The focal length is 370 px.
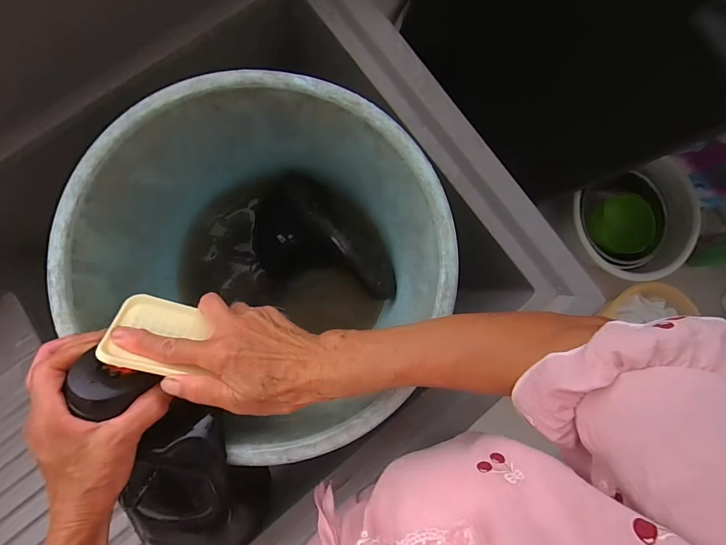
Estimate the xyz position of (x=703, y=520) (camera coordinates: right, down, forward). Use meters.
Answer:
(0.136, 0.099, 0.147)

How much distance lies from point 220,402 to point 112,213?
0.708ft

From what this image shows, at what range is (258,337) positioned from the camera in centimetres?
27.4

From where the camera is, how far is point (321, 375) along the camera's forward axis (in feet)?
0.865

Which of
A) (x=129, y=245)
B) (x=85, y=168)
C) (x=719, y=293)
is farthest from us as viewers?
(x=719, y=293)

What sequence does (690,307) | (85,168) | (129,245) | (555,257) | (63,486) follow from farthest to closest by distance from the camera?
1. (690,307)
2. (555,257)
3. (129,245)
4. (85,168)
5. (63,486)

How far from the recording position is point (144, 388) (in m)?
0.275

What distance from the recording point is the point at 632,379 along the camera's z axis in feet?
0.664

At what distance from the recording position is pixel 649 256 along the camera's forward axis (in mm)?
944

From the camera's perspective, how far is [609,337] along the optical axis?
213 mm

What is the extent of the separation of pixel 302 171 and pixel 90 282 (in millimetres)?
252

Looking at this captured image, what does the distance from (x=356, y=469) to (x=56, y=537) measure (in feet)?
0.836

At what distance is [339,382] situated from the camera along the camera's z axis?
0.261m

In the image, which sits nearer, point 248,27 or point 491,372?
point 491,372

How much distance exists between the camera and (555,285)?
43.7 centimetres

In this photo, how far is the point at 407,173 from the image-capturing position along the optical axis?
1.146 feet

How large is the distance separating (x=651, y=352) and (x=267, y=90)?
1.132 feet

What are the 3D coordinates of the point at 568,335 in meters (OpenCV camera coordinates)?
(0.134, 0.041, 0.242)

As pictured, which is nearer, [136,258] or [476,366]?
[476,366]

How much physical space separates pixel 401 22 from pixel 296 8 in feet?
1.519

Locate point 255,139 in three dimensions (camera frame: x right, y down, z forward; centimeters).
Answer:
(-11.7, -14.5, 40.6)

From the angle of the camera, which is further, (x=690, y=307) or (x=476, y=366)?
(x=690, y=307)

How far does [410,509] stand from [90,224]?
1.137 feet
